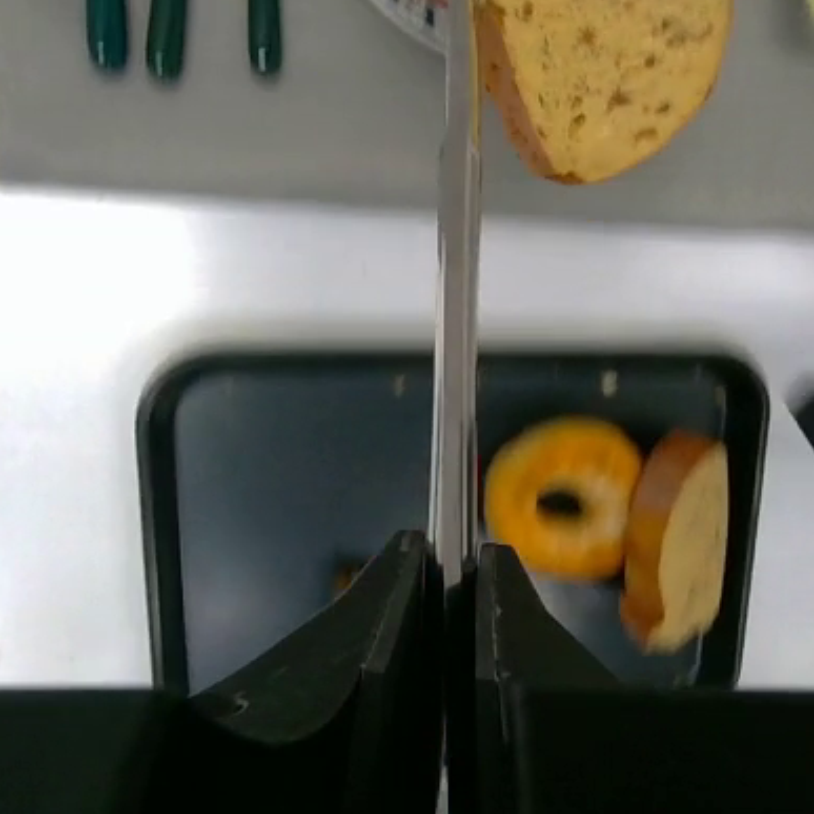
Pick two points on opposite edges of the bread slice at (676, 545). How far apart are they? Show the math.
Actual size: about 12.1 cm
Edge pixels: (668, 650), (686, 432)
Size in the image = sqrt((686 - 668)^2 + (650 - 432)^2) = 219 px
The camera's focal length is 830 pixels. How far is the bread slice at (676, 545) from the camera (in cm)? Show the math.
Distance = focal length * actual size / size in the image = 830 * 12.1 / 219 = 45.9 cm
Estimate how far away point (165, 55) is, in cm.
35.2
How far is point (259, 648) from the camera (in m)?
0.44
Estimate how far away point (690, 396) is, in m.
0.49
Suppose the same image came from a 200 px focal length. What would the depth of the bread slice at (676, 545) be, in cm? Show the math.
Distance = focal length * actual size / size in the image = 200 * 12.1 / 219 = 11.1 cm
